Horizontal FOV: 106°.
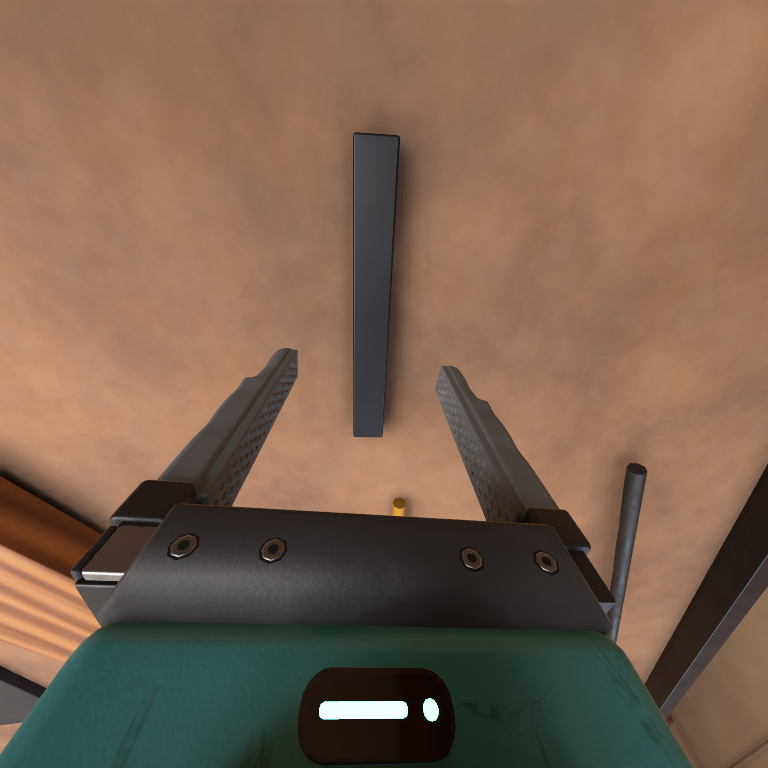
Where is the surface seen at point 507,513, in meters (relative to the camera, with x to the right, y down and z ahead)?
(0.036, 0.038, 0.084)

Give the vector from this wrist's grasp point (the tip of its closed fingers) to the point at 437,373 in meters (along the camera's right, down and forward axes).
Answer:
(0.070, -0.004, 0.165)

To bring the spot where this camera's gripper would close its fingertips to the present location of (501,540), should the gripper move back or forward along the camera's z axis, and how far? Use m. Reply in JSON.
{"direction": "back", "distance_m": 0.108}

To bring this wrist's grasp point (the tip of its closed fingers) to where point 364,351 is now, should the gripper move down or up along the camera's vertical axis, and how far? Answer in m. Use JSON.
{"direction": "up", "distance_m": 0.025}

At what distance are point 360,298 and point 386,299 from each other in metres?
0.02

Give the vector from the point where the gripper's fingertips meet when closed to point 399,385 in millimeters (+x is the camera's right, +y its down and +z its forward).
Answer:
(27, 9, 171)

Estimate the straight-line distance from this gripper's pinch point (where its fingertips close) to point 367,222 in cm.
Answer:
14.3

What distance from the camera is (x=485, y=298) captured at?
29.5 centimetres

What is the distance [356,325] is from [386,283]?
0.05 meters

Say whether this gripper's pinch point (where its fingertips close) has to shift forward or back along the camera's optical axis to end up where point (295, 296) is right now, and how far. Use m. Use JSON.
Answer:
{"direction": "forward", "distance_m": 0.120}

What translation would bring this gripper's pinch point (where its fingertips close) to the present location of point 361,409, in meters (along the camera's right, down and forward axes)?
(-0.017, 0.036, 0.155)

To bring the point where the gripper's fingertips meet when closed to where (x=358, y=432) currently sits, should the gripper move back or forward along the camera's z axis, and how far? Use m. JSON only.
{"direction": "forward", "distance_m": 0.170}

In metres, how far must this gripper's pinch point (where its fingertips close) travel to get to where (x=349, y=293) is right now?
0.15

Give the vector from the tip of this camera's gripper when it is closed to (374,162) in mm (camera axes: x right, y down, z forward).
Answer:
(1, -160, 51)

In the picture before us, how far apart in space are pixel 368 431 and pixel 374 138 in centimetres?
26.7

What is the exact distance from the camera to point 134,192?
243 millimetres

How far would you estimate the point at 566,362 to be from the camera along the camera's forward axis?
13.08 inches

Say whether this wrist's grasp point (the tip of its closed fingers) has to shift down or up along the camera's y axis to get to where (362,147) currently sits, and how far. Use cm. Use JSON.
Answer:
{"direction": "up", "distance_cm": 16.8}

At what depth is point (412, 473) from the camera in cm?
40.6

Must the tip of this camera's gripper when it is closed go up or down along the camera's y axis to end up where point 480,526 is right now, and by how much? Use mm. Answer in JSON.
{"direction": "down", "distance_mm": 38}
